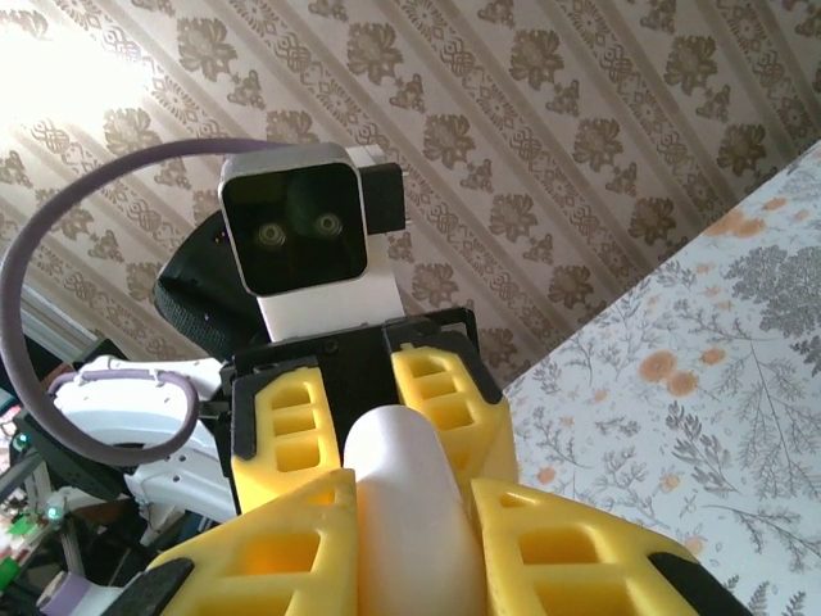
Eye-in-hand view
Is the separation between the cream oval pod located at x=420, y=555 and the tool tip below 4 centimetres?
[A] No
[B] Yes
B
